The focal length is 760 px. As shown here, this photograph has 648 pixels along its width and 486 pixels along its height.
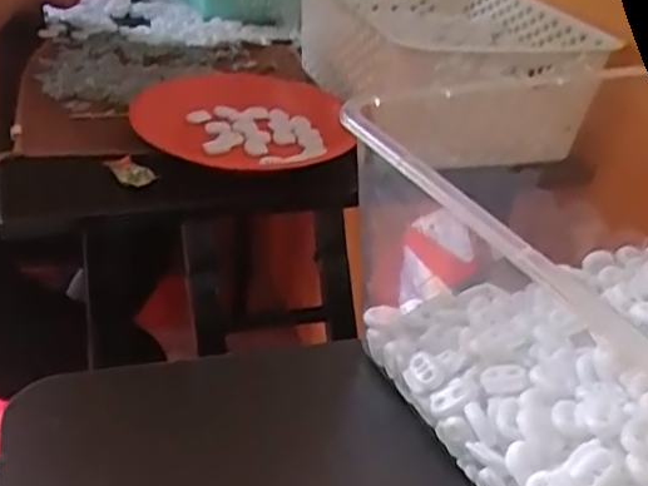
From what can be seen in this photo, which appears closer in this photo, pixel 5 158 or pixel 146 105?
pixel 5 158

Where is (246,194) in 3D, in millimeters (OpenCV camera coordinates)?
(-58, -36, 569)

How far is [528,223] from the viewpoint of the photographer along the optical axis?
692 millimetres

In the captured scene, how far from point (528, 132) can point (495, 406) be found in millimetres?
360

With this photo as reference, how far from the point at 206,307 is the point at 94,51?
12.54 inches

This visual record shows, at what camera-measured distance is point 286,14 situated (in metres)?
1.025

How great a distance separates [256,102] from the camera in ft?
2.395

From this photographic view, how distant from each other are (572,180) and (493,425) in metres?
0.398

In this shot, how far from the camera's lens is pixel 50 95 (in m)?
0.721

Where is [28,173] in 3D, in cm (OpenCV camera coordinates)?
(-23.6, -5.5, 59.6)

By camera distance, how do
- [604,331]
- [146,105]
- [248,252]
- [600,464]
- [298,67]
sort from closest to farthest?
[600,464]
[604,331]
[146,105]
[248,252]
[298,67]

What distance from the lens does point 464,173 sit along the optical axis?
0.669 metres

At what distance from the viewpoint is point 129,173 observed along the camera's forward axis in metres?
0.588

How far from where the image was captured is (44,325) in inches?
32.78

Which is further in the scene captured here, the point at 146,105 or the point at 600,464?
the point at 146,105

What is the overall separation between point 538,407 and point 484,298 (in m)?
0.110

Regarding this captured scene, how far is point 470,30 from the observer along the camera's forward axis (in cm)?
80.7

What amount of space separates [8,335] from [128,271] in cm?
28.1

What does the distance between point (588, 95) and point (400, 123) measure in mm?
159

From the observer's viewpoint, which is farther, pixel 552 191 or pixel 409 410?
pixel 552 191

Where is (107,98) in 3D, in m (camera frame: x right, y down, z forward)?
(-0.209, -0.139, 0.722)

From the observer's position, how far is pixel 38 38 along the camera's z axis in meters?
0.891

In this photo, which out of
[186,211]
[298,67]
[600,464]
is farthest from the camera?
[298,67]
